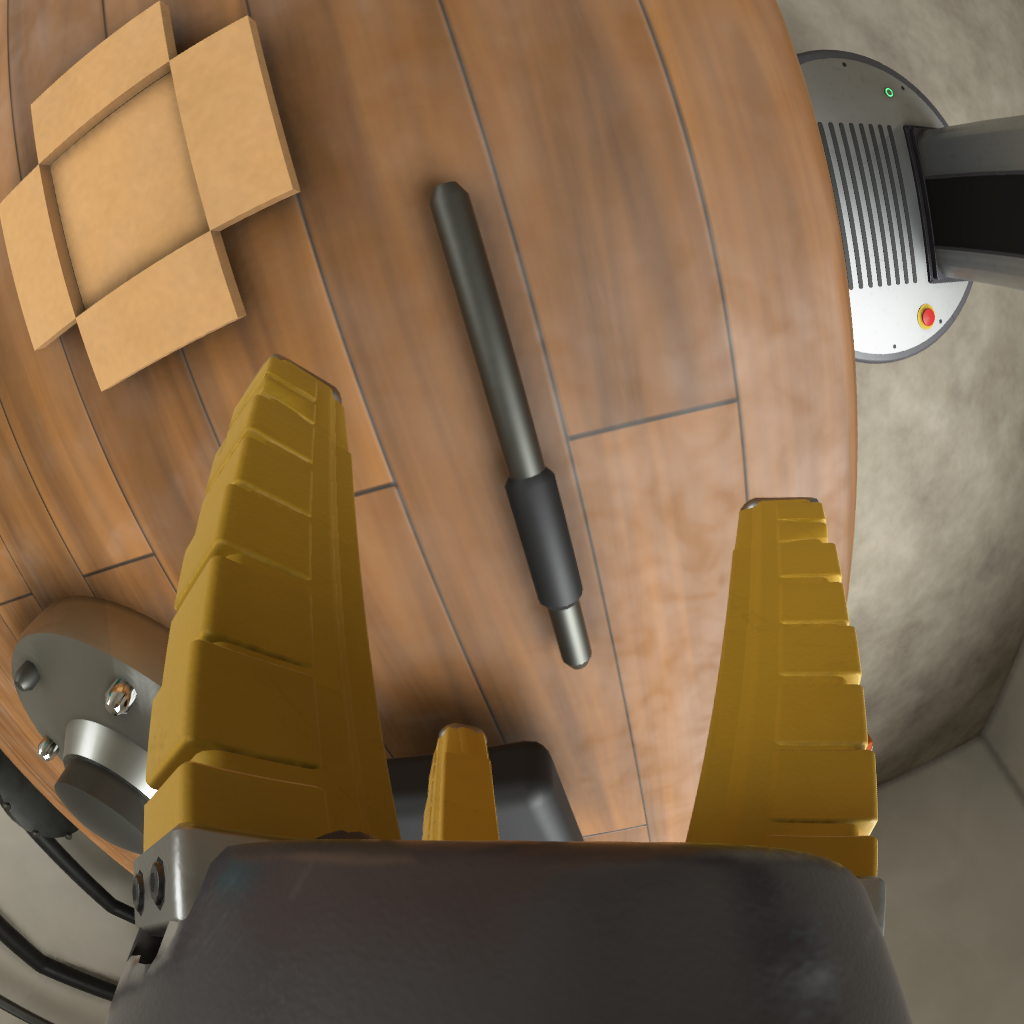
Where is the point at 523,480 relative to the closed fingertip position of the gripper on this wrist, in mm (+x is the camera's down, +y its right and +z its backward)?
(-29, 4, -78)

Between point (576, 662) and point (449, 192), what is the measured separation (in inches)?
8.64

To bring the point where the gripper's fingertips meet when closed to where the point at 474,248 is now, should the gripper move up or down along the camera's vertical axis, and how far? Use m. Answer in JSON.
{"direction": "up", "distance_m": 0.114}

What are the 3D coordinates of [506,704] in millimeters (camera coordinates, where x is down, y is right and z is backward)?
(115, -3, -297)

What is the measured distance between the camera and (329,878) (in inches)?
1.02

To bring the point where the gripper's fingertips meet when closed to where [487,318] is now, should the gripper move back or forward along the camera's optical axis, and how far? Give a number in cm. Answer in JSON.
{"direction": "forward", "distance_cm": 5.1}

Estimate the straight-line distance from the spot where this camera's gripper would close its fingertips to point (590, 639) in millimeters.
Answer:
154

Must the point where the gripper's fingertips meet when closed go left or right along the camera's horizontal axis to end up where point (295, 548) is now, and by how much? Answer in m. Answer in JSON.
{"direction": "left", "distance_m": 0.030}

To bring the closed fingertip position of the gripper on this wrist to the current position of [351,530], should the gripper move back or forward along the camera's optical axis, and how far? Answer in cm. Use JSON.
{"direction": "back", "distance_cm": 5.3}

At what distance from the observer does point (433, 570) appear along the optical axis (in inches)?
10.02

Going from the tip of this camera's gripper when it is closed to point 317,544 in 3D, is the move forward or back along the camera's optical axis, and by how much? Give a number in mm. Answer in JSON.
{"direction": "back", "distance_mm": 64}

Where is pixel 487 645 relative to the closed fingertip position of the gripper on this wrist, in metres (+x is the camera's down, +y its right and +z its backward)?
(0.056, -0.014, -0.141)

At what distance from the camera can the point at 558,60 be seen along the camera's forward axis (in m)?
0.152

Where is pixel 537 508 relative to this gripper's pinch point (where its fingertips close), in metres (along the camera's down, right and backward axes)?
(-0.018, 0.010, -0.080)

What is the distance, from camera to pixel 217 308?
0.180 metres

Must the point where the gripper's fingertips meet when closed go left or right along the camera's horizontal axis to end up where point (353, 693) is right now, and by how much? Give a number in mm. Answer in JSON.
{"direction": "left", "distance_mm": 20}

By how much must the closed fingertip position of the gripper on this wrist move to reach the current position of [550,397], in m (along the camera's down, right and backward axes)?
(-0.065, 0.016, -0.081)

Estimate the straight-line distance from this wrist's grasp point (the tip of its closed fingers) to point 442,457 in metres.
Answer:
0.107
